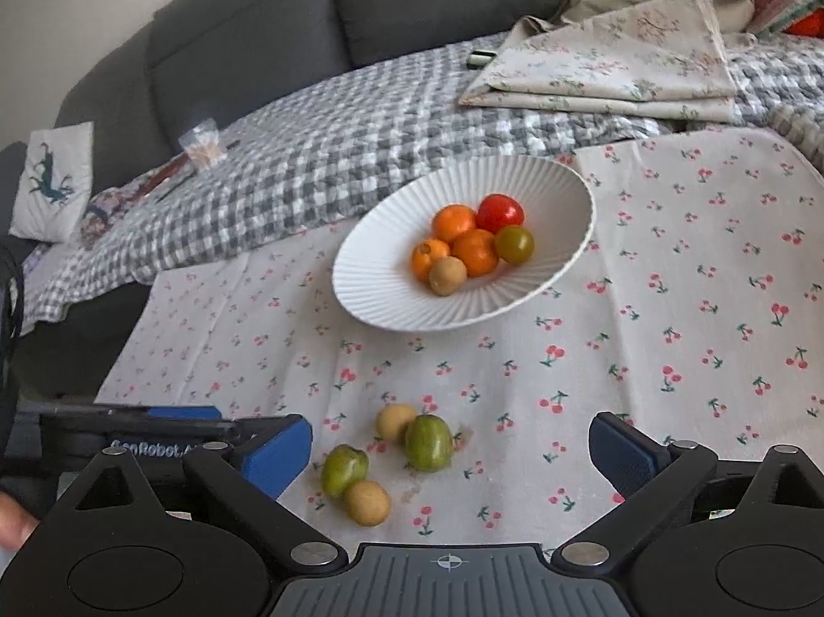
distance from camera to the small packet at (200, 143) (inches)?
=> About 27 inches.
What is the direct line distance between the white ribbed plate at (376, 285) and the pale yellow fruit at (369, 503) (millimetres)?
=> Estimated: 184 millimetres.
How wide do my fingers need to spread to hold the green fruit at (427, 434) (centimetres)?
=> About 3 centimetres, judging by the image.
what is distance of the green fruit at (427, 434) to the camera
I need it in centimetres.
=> Around 26 centimetres.
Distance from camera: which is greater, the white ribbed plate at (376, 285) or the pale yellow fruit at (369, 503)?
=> It's the white ribbed plate.
